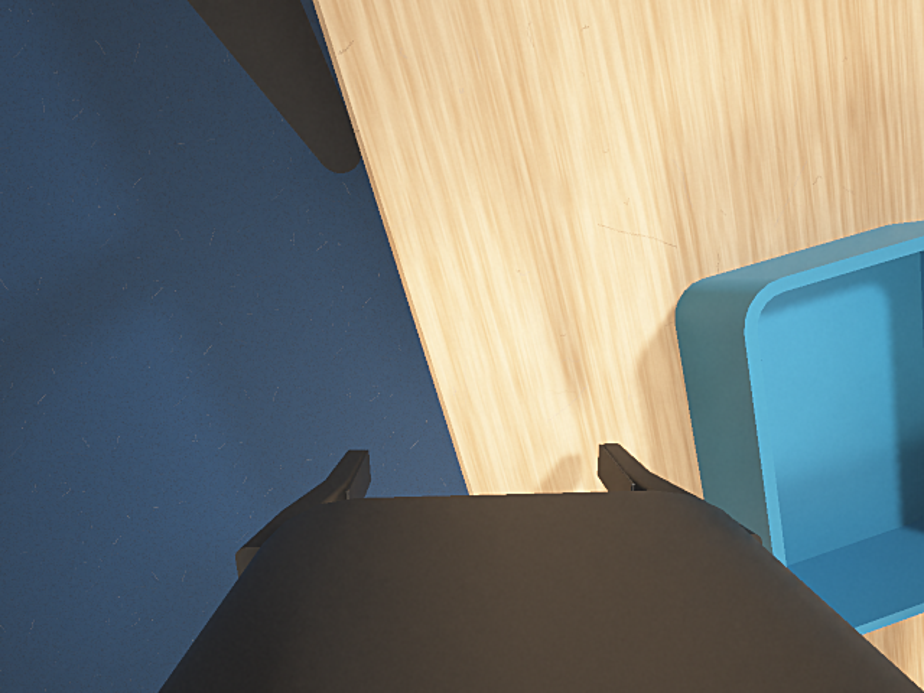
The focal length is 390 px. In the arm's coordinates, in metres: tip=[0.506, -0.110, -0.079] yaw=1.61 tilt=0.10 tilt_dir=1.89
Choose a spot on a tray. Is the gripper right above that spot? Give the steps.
Tray: at (819, 413)
Going straight down, the gripper lands at: (479, 450)
Error right in the image ≈ 0.165 m
Error up in the image ≈ 0.009 m
Image right, in the arm's axes = (cos(yaw), sin(yaw)) = (cos(1.61), sin(1.61)) = (-0.039, 0.999)
Image up, in the arm's axes = (-sin(yaw), cos(yaw)) = (-0.999, -0.039)
Move = error right × image right + error up × image up = 0.165 × (-0.039, 0.999) + 0.009 × (-0.999, -0.039) = (-0.015, 0.164) m
New position = tip + move = (0.506, -0.110) + (-0.015, 0.164) = (0.491, 0.054) m
Distance to move = √((-0.015)² + 0.164²) = 0.165 m
Lined up (within 0.02 m)? 0.165 ≥ 0.02, so no
